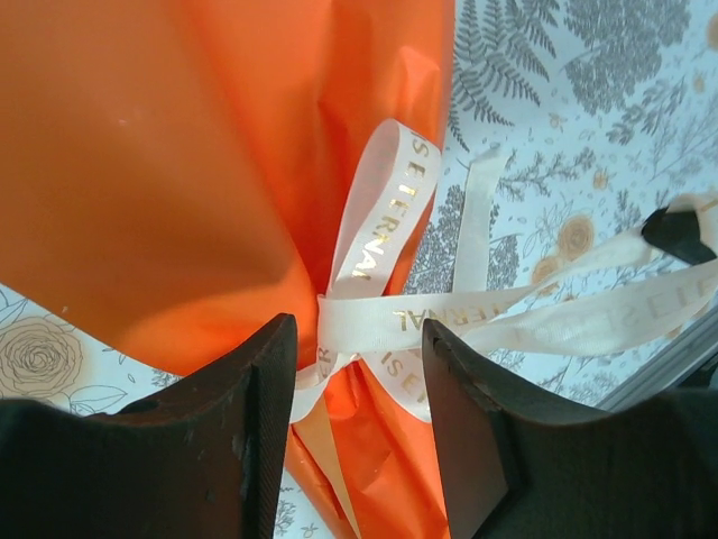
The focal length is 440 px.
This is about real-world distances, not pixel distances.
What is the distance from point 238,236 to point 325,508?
15.7 cm

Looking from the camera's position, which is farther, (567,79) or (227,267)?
(567,79)

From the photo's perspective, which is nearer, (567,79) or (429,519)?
(429,519)

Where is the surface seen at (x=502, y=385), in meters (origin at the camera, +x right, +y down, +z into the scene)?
(0.029, 0.023, 0.086)

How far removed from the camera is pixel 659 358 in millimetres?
411

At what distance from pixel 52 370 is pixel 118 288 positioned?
0.337ft

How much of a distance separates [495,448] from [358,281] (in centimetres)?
14.0

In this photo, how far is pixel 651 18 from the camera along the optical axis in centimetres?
35.3

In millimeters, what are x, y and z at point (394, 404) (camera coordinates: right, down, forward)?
(21, 71, 232)

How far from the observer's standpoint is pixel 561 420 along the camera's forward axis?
2.45 inches

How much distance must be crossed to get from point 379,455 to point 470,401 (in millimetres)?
195

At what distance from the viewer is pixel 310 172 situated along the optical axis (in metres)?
0.22

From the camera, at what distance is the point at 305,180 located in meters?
0.22

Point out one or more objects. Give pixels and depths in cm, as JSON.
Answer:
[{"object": "narrow cream-white ribbon", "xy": [376, 225], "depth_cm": 19.7}]

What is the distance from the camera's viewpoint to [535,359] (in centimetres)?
34.7

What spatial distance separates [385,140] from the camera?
19.3 cm

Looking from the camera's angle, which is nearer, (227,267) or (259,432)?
(259,432)

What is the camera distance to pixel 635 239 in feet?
0.62
